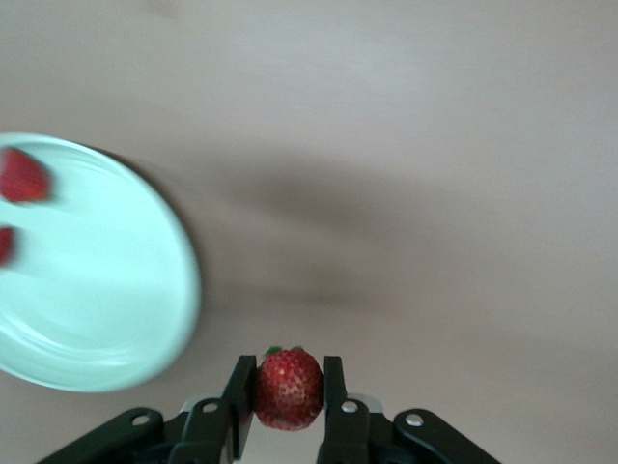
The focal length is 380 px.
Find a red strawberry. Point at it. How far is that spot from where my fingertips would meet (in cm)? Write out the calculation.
Where the fingertips would meet: at (288, 377), depth ≈ 16.4 cm
Red strawberry: at (288, 388), depth ≈ 13.9 cm
Ahead = object depth − fingertip depth = 13.9 − 16.4 = -2.5 cm
Right of the fingertips ≈ 0.1 cm
Down from the fingertips ≈ -0.6 cm
Distance = √(ahead² + right² + down²) = √((-2.5)² + 0.1² + (-0.6)²) = 2.6 cm
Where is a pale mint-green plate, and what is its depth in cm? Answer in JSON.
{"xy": [106, 291], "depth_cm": 29.4}
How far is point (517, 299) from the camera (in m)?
0.289
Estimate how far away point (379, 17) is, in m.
0.236
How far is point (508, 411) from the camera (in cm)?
32.0
